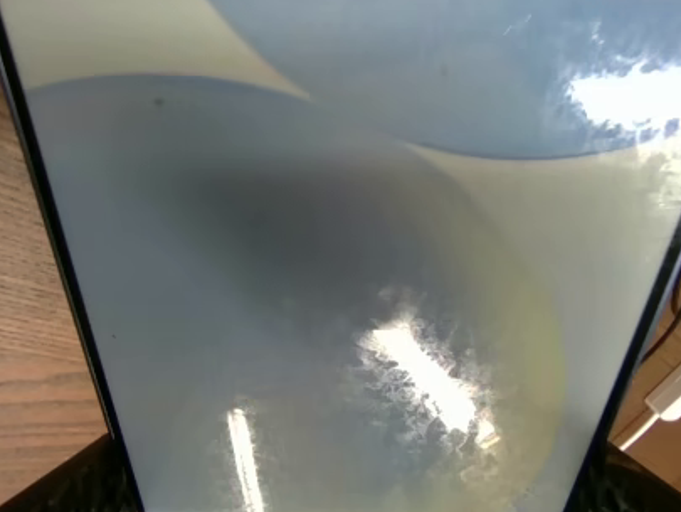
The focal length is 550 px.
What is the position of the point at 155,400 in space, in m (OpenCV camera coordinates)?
(-0.027, 0.021, 0.081)

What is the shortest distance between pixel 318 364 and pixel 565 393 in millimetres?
37

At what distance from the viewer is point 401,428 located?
0.273ft

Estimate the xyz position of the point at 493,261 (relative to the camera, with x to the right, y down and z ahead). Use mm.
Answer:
(20, 1, 69)

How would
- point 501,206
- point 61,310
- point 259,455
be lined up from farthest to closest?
point 61,310 → point 259,455 → point 501,206

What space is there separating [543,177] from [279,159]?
1.22 inches

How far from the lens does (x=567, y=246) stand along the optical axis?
67mm

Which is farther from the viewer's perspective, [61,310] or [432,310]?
[61,310]

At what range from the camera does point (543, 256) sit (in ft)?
0.22

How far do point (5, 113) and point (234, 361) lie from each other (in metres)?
0.16

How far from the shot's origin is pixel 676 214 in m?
0.06

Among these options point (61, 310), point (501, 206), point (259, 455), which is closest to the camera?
point (501, 206)

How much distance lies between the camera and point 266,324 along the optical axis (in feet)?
0.25

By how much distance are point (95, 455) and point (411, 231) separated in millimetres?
58

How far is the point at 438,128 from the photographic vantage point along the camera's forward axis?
62 millimetres

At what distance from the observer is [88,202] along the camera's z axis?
0.222ft

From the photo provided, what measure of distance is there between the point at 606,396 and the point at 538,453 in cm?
1.5

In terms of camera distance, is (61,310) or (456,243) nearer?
(456,243)

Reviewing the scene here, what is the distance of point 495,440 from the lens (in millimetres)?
84

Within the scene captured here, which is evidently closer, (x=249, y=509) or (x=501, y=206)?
(x=501, y=206)

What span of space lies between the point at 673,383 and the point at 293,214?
642 millimetres

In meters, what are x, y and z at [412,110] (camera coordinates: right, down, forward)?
(0.008, -0.016, 0.061)

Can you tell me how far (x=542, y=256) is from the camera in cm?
6.8
